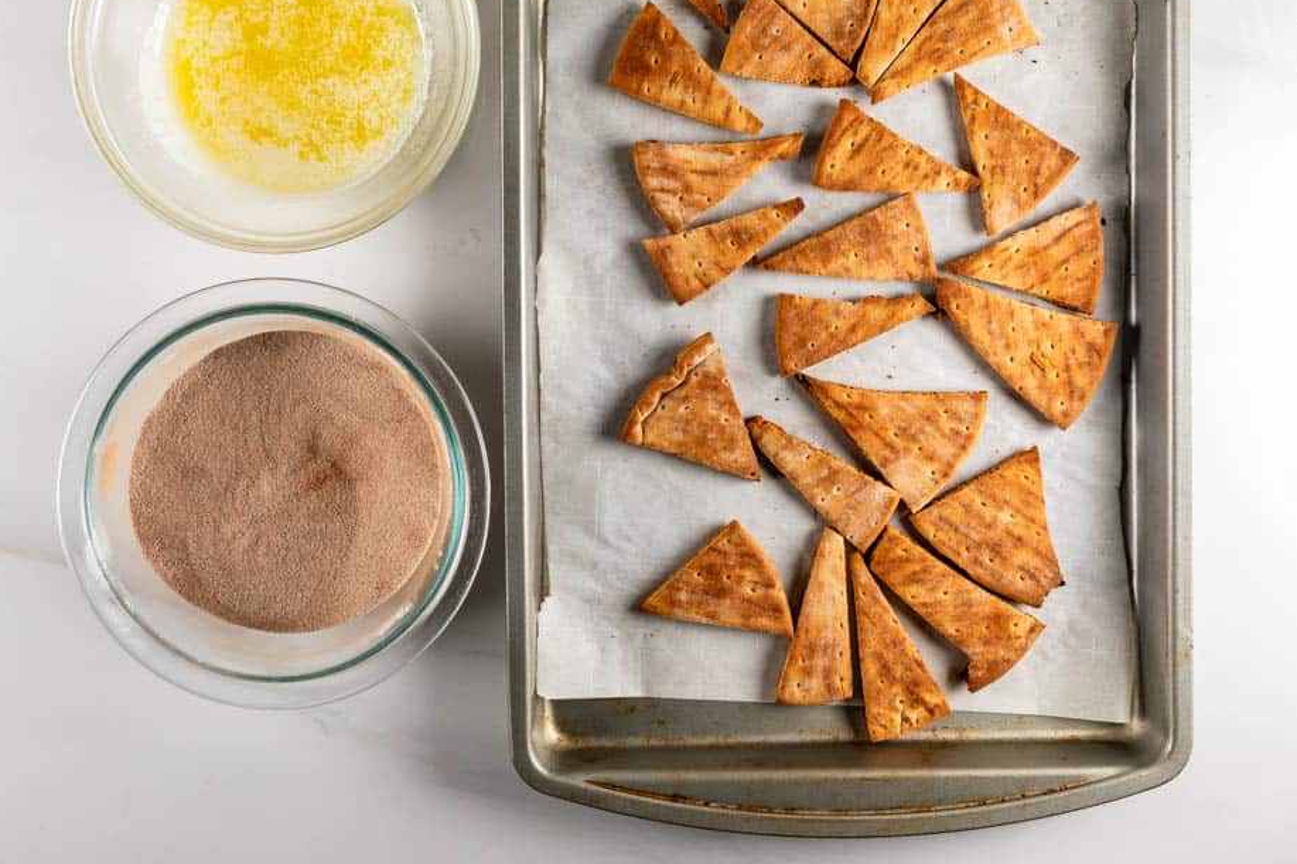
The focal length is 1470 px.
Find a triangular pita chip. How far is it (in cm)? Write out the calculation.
Pixel: (888, 662)
Endpoints: (849, 547), (910, 728)
Size in pixels = √((910 − 849)² + (728 − 547)²) = 191 px
Physical size ≈ 7.5 cm
Depth = focal length × physical size / size in pixels = 1470 × 7.5 / 191 = 57.7 cm
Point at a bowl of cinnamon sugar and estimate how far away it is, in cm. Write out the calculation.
Pixel: (272, 492)
Endpoints: (92, 374), (456, 611)
Size in pixels = √((456 − 92)² + (611 − 374)²) = 434 px
Physical size ≈ 16.8 cm
Depth = focal length × physical size / size in pixels = 1470 × 16.8 / 434 = 56.9 cm
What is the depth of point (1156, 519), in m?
0.574
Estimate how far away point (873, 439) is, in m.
0.572
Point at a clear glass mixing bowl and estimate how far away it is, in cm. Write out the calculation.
Pixel: (190, 625)
Endpoints: (129, 330), (381, 679)
Size in pixels = √((381 − 129)² + (679 − 330)²) = 430 px
Physical size ≈ 16.9 cm
Depth = focal length × physical size / size in pixels = 1470 × 16.9 / 430 = 57.8 cm
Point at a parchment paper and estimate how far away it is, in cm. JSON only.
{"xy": [645, 330], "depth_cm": 57.7}
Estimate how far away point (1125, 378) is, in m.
0.580
